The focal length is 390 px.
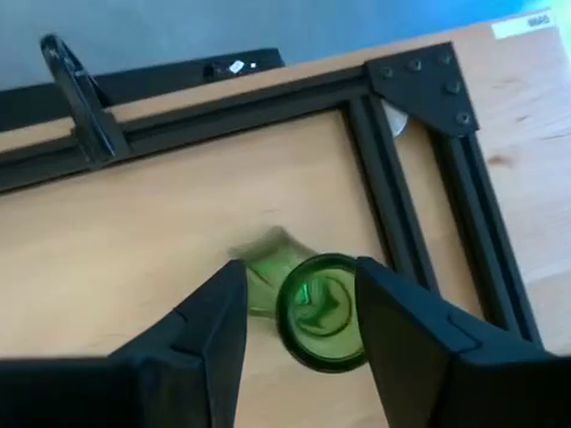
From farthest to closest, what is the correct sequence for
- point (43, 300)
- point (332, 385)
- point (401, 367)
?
point (332, 385), point (43, 300), point (401, 367)

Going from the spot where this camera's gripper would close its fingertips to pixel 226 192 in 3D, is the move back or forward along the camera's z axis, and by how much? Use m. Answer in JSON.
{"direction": "forward", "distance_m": 0.152}

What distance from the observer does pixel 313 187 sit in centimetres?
27.4

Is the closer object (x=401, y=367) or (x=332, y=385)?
(x=401, y=367)

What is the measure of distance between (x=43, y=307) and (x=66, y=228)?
0.051 m

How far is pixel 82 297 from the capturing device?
9.34 inches

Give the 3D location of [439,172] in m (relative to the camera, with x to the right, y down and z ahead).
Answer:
(0.109, -0.029, 0.283)

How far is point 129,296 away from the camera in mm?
243

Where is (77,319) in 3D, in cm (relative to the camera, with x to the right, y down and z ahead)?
(-13.2, 6.7, 23.5)

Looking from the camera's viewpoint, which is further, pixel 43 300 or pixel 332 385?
pixel 332 385

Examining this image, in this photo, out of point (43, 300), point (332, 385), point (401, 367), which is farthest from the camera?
point (332, 385)

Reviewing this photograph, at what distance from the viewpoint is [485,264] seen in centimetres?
27.1

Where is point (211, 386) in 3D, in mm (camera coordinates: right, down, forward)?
(-13, 29, 65)

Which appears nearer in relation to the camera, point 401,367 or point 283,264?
point 401,367

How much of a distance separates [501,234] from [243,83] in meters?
0.204

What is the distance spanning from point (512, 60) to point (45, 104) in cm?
33.6

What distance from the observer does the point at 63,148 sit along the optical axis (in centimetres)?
23.1

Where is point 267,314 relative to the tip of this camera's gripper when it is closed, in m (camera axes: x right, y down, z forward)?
(-0.015, 0.048, 0.145)

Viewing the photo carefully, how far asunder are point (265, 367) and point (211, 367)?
207 mm

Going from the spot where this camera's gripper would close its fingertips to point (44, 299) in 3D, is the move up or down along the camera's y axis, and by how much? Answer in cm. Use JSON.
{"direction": "down", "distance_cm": 3.6}

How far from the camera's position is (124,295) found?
24.2 centimetres

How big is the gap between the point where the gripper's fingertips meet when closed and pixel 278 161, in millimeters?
170

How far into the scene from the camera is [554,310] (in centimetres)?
28.8

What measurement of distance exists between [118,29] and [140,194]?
0.138 m

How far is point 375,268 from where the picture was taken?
0.098 m

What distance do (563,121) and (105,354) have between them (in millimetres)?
372

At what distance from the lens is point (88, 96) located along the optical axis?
216 mm
